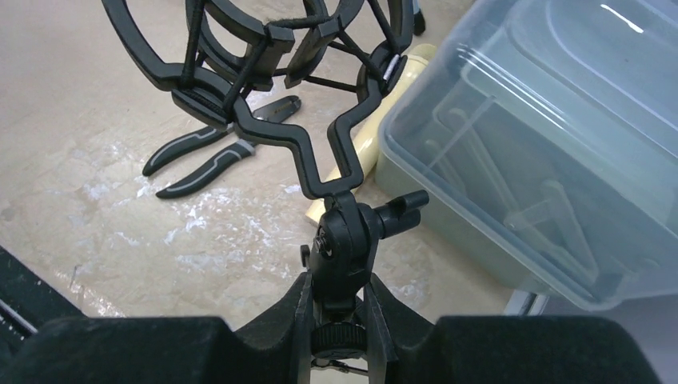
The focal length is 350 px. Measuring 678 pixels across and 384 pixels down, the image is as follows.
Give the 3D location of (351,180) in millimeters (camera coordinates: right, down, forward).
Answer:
(2, -5, 120)

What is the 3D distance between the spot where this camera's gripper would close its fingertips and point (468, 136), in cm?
12.1

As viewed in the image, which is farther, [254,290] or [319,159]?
[319,159]

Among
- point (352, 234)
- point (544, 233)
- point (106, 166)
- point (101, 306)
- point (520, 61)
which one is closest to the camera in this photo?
point (352, 234)

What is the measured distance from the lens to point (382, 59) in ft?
0.42

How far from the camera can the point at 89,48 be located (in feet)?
1.25

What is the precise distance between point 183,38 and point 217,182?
0.18m

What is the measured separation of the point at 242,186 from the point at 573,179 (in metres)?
0.28

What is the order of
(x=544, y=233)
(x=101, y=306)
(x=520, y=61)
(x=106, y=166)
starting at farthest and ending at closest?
(x=106, y=166)
(x=101, y=306)
(x=544, y=233)
(x=520, y=61)

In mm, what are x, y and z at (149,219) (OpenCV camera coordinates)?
(-192, 23, 338)

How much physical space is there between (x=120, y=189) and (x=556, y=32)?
38.1 cm

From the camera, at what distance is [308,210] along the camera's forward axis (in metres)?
0.34

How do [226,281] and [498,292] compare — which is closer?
[226,281]

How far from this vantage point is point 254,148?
36.9 cm

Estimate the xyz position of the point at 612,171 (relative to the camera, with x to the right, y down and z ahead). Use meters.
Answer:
(0.135, -0.012, 0.173)

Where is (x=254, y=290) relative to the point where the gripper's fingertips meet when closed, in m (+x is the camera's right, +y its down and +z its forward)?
(-0.084, 0.054, 0.184)

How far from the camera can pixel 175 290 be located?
1.059 feet

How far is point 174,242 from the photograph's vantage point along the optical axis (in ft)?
1.10

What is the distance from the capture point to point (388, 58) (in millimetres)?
129

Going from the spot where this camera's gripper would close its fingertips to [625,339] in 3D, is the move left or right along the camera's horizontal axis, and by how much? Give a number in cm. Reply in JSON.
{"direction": "right", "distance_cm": 2.9}

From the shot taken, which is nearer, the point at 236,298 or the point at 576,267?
the point at 576,267

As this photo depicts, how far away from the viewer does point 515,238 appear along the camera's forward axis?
0.24m

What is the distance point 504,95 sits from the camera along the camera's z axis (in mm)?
173

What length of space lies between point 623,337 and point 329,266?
0.283 feet

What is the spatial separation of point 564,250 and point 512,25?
14.8cm

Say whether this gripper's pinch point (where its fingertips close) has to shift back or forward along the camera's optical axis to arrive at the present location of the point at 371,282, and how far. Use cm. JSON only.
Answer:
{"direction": "back", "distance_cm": 2.6}
